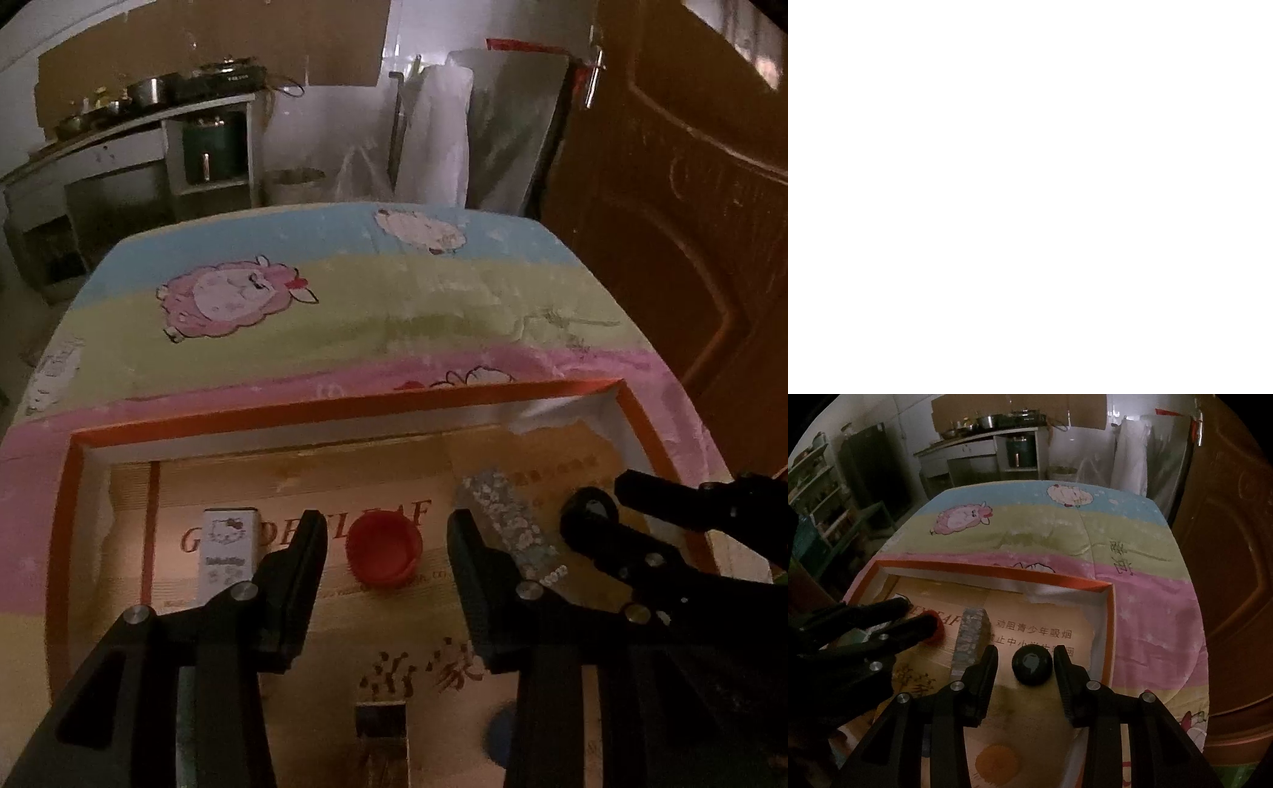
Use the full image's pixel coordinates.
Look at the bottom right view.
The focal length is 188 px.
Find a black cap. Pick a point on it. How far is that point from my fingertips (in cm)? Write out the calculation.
Where the fingertips would meet: at (1028, 652), depth ≈ 12.9 cm
Black cap: at (1032, 666), depth ≈ 12.3 cm
Ahead = object depth - fingertip depth = 12.3 - 12.9 = -0.6 cm
Right of the fingertips ≈ 0.3 cm
Down from the fingertips ≈ 0.8 cm
Distance = √(ahead² + right² + down²) = √((-0.6)² + 0.3² + 0.8²) = 1.0 cm
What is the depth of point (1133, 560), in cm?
19.6
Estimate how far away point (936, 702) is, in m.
0.063
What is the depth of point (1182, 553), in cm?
56.5
